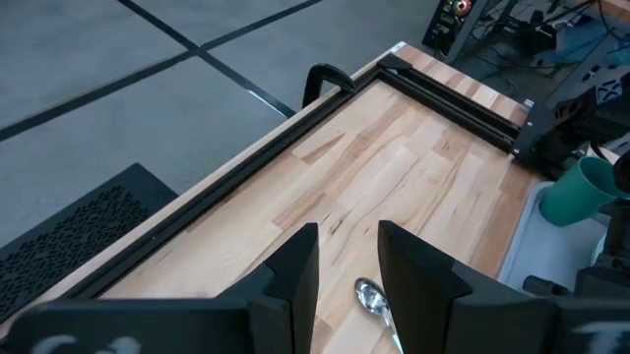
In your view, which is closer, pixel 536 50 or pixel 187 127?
pixel 187 127

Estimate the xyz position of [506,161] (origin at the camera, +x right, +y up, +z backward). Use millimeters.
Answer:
(355, 35, -599)

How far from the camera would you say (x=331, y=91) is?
24.21 inches

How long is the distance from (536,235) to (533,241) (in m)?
0.02

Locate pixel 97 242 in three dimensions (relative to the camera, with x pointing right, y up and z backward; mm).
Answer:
(-478, -135, -685)

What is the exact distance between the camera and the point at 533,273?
458 mm

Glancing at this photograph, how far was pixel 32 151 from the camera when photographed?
1.44 meters

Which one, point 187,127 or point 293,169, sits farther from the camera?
point 187,127

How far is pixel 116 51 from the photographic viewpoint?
6.366 feet

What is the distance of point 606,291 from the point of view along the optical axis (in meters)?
0.31

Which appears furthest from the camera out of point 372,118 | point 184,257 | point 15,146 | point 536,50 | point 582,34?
point 536,50

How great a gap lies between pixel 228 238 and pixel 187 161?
1251 millimetres

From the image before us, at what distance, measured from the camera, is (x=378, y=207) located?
19.17 inches

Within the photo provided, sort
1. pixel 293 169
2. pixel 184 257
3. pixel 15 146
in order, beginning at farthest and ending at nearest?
1. pixel 15 146
2. pixel 293 169
3. pixel 184 257

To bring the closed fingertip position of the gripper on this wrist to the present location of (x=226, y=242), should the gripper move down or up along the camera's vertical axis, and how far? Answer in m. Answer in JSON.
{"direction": "down", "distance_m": 0.062}

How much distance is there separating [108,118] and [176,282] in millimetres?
1608

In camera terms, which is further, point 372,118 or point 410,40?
point 410,40

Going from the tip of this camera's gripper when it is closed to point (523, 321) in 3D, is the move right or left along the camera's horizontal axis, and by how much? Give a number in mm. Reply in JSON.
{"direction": "right", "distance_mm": 16}

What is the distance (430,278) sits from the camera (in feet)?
0.22

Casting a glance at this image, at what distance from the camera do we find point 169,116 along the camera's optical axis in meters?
1.70

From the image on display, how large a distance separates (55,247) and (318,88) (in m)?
0.64

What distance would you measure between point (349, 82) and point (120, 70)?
1.80m

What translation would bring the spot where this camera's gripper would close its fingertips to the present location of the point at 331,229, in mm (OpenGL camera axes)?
(8, -51, -342)

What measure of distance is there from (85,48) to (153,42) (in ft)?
1.25

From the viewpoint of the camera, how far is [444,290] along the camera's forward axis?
0.202 feet

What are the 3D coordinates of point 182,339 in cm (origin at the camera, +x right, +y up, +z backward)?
(-1.6, -1.8, -3.6)

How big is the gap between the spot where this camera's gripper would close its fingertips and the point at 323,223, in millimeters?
349
